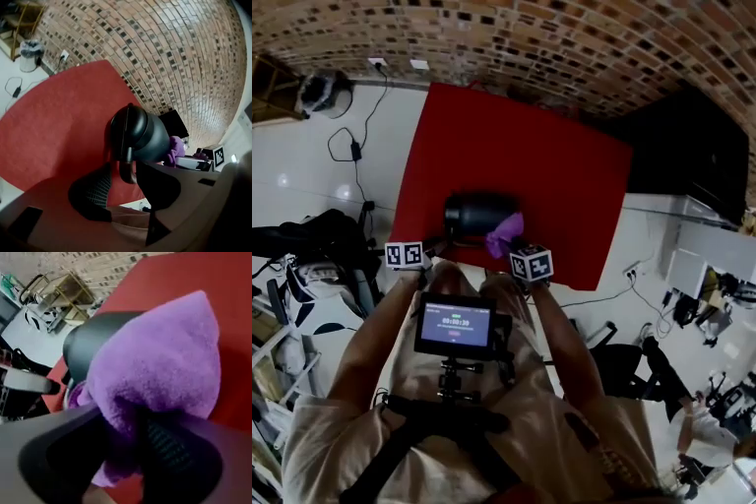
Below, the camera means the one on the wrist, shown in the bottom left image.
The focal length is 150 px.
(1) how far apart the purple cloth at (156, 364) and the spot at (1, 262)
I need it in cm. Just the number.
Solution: 494.4
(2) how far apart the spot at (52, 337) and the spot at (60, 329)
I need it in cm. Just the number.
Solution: 19.1
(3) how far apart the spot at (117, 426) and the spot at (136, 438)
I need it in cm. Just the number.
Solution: 1.9
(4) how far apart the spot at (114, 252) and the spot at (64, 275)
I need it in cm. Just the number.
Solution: 87.4
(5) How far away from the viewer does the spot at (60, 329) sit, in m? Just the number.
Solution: 2.194
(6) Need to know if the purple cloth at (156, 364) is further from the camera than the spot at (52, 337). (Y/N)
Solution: N
